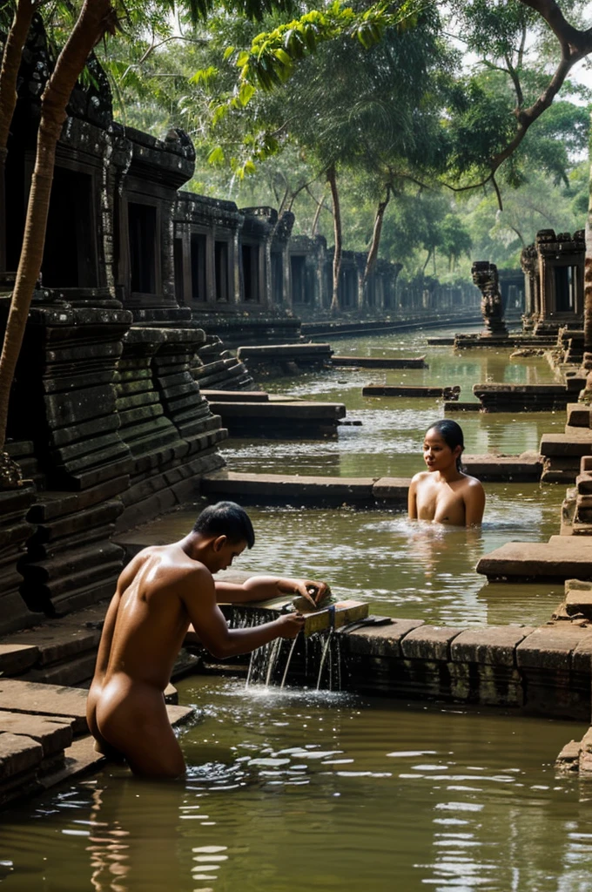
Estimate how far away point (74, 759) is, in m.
4.066
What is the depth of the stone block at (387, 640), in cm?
523.4
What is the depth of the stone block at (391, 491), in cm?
941.4
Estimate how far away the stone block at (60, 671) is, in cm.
514.1
